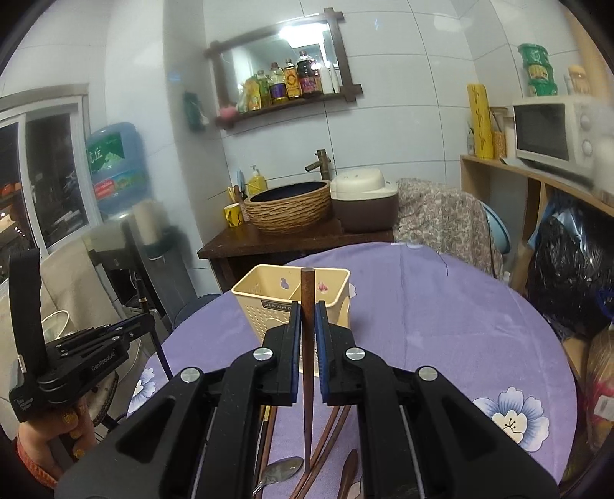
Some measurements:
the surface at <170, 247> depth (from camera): 861 millimeters
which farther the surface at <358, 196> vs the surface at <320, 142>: the surface at <320, 142>
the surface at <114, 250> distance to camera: 740 millimeters
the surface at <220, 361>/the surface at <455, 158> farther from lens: the surface at <455, 158>
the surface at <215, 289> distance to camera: 1090 millimeters
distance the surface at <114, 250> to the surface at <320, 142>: 1085 millimeters
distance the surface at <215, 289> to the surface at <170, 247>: 328 millimeters
